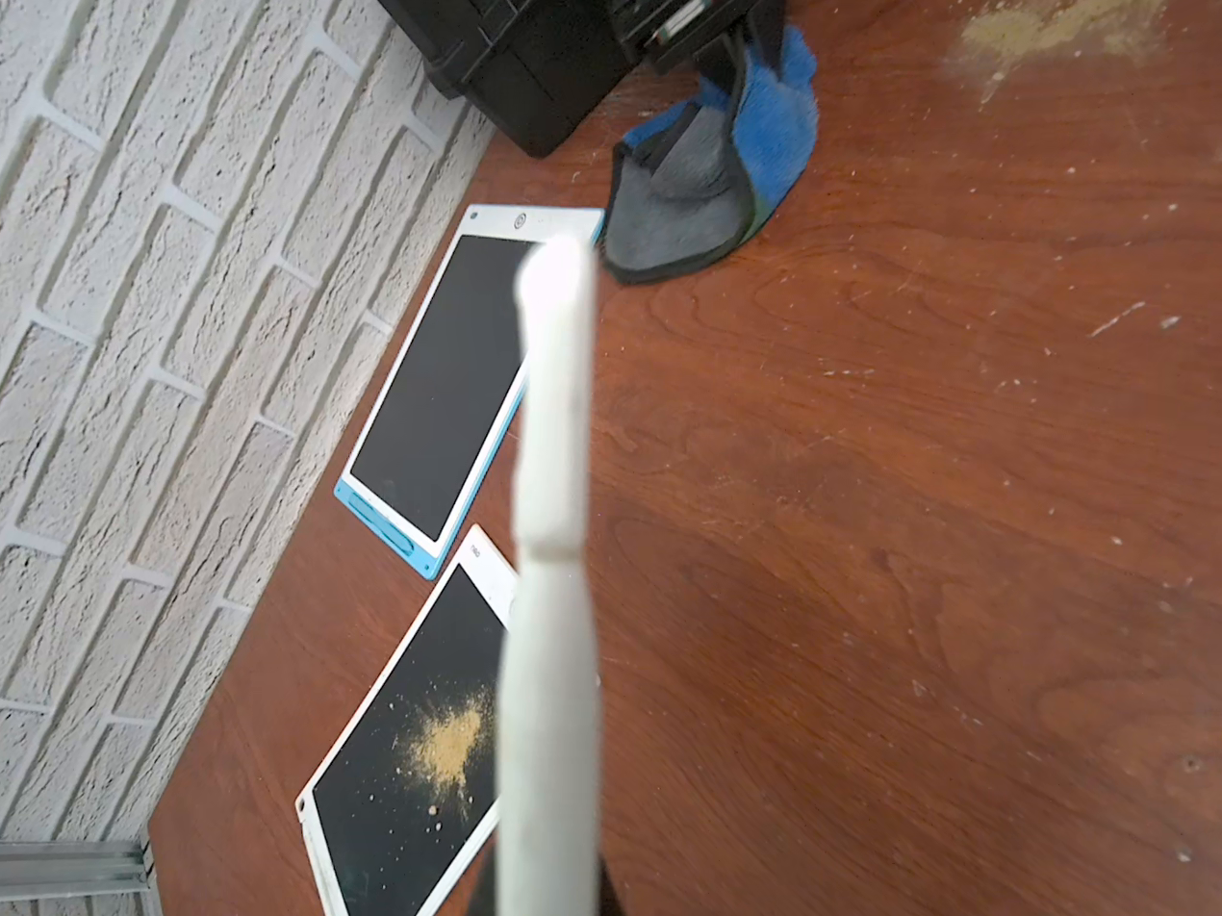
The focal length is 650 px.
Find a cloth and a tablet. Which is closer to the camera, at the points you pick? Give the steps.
Cloth: at (711, 162), depth ≈ 39.9 cm
Tablet: at (448, 398), depth ≈ 53.0 cm
Comparison: 39.9 < 53.0
Closer: cloth
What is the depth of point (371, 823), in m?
0.438
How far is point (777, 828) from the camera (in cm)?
27.3
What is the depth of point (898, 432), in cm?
28.8
